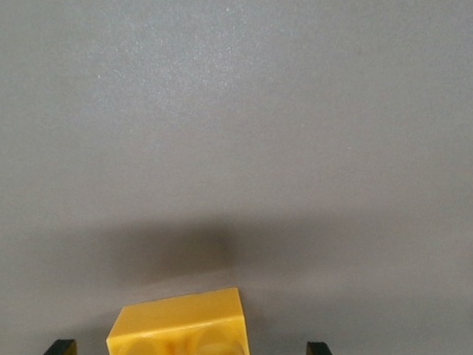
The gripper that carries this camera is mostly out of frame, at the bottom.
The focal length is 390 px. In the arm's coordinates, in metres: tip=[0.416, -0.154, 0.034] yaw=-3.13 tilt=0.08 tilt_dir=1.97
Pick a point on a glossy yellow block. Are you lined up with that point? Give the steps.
Glossy yellow block: pixel (184, 341)
Spot straight below the gripper: (193, 349)
Gap right in the image ≈ -0.004 m
Gap up in the image ≈ 0.000 m
Image right, in the arm's axes = (cos(yaw), sin(yaw)) = (cos(-3.13), sin(-3.13)) = (-1.000, -0.012)
Image up, in the arm's axes = (-sin(yaw), cos(yaw)) = (0.012, -1.000)
Move = gap right × image right + gap up × image up = -0.004 × (-1.000, -0.012) + 0.000 × (0.012, -1.000) = (0.004, 0.000) m
Goal = tip + move = (0.416, -0.154) + (0.004, 0.000) = (0.420, -0.154) m
Length of the move = √(0.004² + 0.000²) = 0.004 m
Lined up (within 0.02 m)? 0.004 < 0.02, so yes
